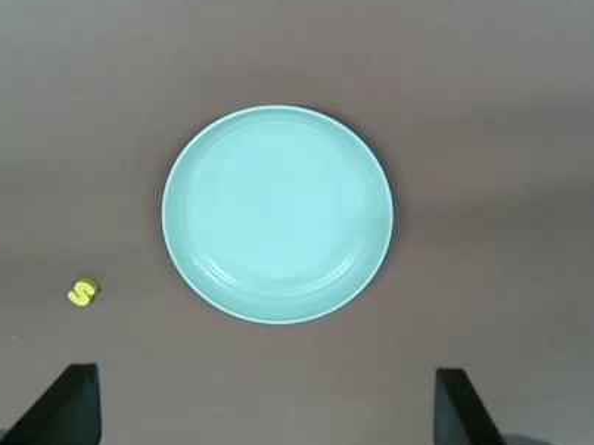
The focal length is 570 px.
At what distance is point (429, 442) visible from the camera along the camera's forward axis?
1.953ft

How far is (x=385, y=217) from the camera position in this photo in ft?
1.62

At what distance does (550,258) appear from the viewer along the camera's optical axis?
1.718 feet

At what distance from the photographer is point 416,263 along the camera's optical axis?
52.8 cm

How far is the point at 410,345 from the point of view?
0.56 metres

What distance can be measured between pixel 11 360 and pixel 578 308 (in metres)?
0.55

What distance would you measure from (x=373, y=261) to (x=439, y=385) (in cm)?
36.4

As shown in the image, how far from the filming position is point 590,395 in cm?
57.3

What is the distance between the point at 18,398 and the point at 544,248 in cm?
53.1

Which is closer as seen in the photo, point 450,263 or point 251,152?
point 251,152

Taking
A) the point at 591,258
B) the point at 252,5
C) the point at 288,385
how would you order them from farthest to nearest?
1. the point at 288,385
2. the point at 591,258
3. the point at 252,5

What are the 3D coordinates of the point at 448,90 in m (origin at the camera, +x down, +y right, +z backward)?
(-0.112, 0.129, -0.473)

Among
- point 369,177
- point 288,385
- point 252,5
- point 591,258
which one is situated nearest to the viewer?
point 252,5

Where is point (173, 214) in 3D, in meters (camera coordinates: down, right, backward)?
(-0.008, -0.107, -0.497)

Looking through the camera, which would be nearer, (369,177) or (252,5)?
(252,5)

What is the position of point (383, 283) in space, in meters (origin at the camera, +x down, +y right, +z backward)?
(0.056, 0.081, -0.535)

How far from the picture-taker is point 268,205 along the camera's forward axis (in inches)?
20.03

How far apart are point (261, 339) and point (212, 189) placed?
0.514 ft

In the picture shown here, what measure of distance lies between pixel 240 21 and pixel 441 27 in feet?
0.54

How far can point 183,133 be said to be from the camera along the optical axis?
491 mm

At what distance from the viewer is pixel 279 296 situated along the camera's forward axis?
20.91 inches

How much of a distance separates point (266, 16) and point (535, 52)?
22.7 centimetres
